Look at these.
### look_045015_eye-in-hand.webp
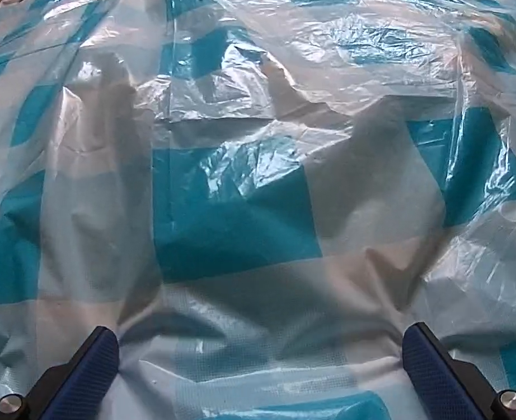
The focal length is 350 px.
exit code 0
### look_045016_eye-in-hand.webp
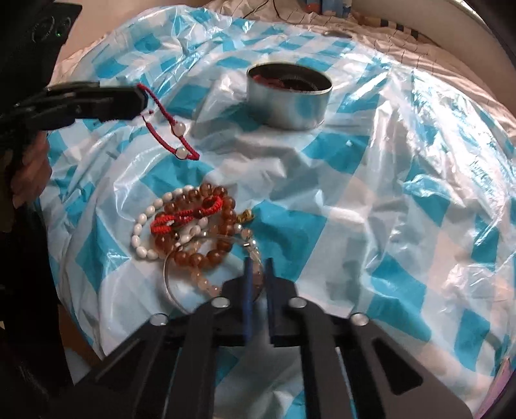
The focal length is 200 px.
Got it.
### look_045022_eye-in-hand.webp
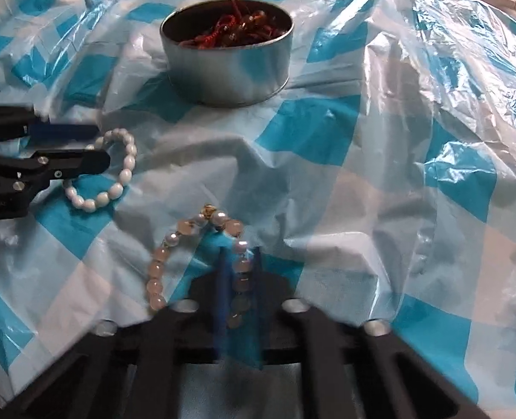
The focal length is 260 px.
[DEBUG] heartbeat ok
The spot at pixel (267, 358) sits three inches from the camera.
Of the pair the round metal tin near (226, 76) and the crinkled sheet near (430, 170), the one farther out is the round metal tin.
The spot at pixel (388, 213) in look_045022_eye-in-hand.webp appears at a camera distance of five inches.
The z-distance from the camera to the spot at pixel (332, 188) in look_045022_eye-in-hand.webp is five inches.
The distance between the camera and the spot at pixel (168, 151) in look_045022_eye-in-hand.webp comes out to six inches.
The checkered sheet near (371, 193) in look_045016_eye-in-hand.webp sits six inches from the camera.
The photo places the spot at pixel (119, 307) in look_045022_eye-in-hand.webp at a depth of four inches.
